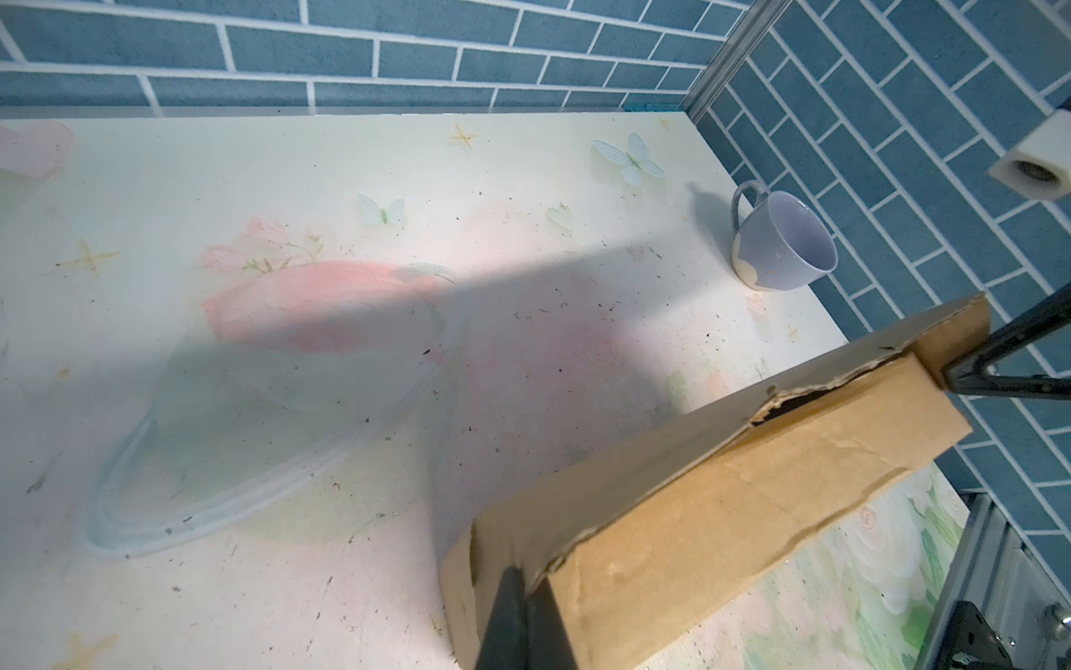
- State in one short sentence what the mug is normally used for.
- It is normally used for holding drinks.
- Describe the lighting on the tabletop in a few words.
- Bright, with broad soft shadows.
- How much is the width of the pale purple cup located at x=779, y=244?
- around 12.5 cm
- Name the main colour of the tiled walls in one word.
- Blue.
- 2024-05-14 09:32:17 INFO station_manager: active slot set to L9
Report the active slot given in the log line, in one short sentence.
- The active slot is L9.
